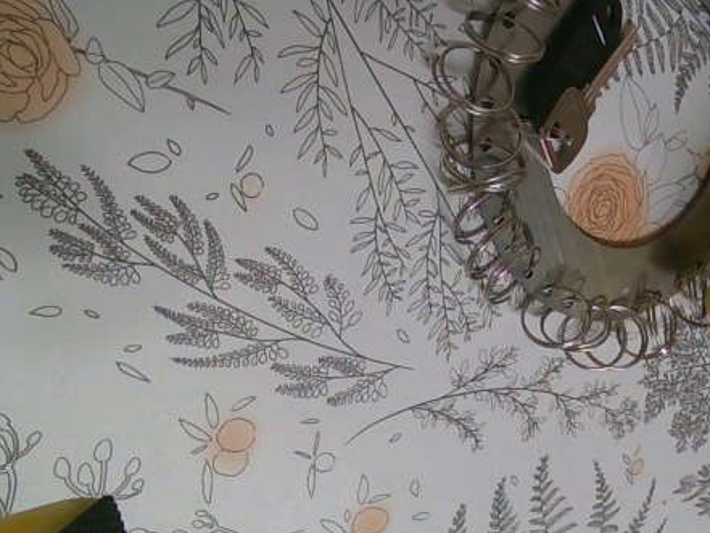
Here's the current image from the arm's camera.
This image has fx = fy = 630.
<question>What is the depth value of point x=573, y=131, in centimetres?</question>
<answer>18.9</answer>
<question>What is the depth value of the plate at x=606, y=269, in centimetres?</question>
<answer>21.6</answer>
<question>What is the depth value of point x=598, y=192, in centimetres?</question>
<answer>20.6</answer>
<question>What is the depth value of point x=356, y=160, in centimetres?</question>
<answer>16.8</answer>
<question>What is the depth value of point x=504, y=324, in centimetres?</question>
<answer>20.2</answer>
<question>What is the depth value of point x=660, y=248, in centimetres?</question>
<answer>22.4</answer>
